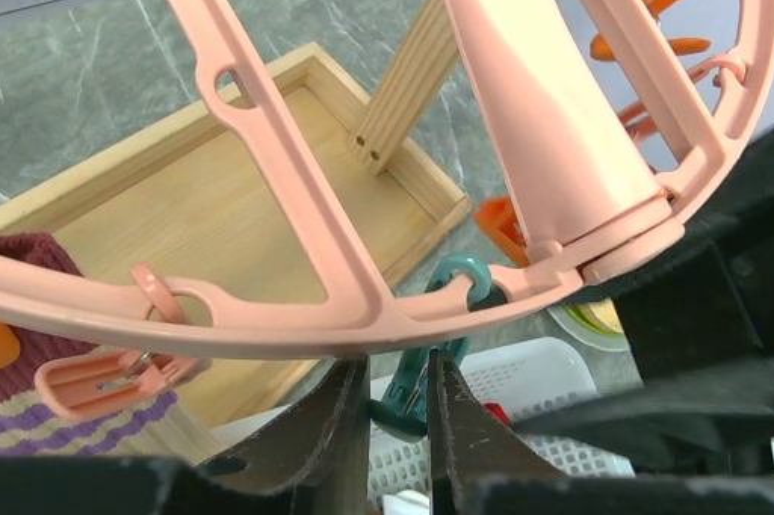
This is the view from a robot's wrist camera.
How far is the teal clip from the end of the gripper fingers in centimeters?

1.4

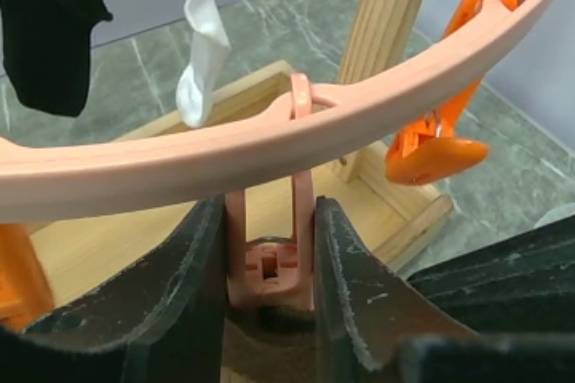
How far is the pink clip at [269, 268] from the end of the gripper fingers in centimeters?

1.4

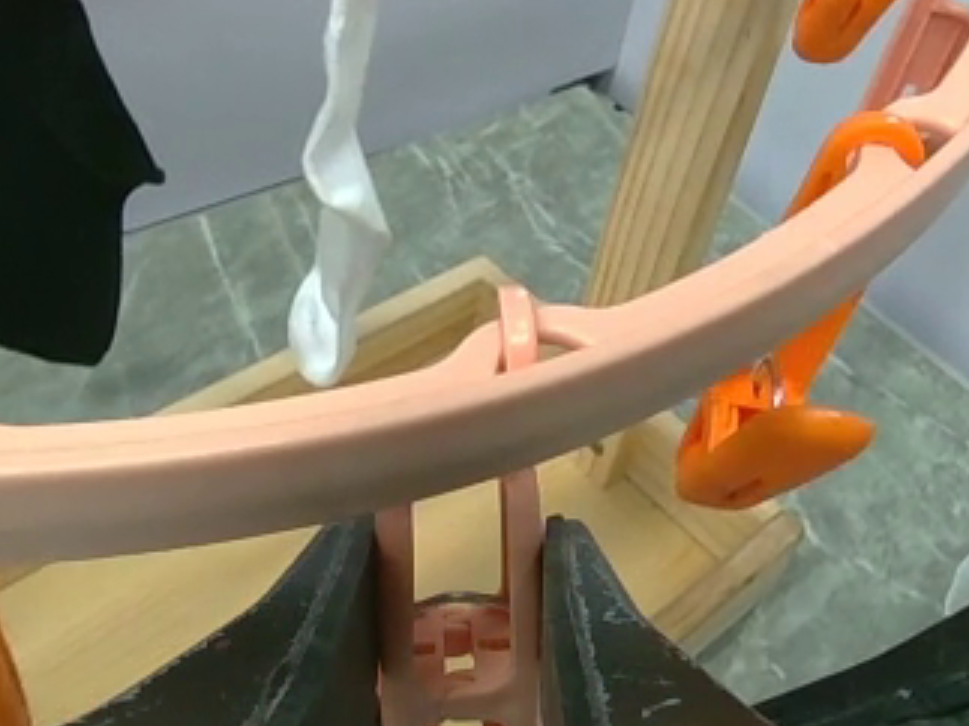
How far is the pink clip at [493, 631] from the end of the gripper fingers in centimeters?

1.2

